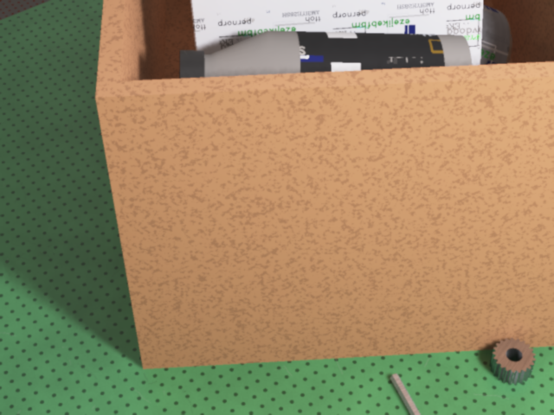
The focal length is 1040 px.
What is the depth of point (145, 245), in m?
0.553
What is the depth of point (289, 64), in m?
0.546
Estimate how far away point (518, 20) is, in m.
0.810
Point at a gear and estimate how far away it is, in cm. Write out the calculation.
Pixel: (512, 361)
Endpoints: (506, 381), (518, 339)
Span in pixels = sqrt((518 - 506)^2 + (381 - 339)^2) = 44 px
Actual span: about 2.7 cm
Distance from the camera = focal length * actual span / span in pixels = 1040 * 2.7 / 44 = 63.8 cm
